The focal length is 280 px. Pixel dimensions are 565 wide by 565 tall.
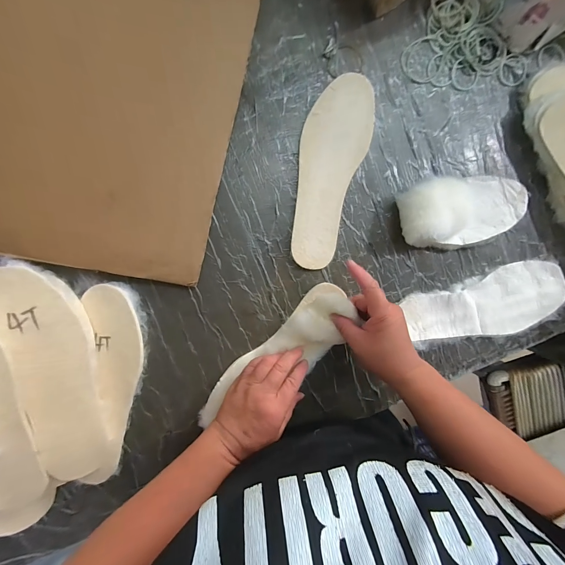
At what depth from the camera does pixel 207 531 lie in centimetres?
19.3

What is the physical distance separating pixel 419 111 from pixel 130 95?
462 mm

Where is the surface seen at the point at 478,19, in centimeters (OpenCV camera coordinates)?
(25.7, -34.6, 36.5)

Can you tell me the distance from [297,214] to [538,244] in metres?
0.374

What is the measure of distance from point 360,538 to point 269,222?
1.079ft

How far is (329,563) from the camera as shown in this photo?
0.566 feet

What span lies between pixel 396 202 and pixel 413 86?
158 mm

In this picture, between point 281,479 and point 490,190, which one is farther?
point 490,190

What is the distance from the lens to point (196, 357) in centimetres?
39.4

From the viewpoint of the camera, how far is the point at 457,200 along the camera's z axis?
14.40 inches

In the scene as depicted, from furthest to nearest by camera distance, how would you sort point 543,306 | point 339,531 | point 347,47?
point 543,306 → point 347,47 → point 339,531

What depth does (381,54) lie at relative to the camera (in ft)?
1.225

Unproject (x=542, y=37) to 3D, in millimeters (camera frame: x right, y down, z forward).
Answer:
(338, -318, 361)

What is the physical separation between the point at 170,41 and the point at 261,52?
0.790 ft

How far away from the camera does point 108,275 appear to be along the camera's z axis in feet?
1.171

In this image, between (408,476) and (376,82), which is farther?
(376,82)

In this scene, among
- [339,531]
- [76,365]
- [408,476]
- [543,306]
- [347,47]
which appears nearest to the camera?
[339,531]

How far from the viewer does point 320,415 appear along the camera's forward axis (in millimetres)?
408

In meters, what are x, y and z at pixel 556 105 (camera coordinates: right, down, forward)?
(0.360, -0.232, 0.365)

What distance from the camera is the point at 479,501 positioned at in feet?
0.666

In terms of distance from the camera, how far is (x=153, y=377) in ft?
1.267

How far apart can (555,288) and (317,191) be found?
381 millimetres

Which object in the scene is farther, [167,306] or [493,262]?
[493,262]
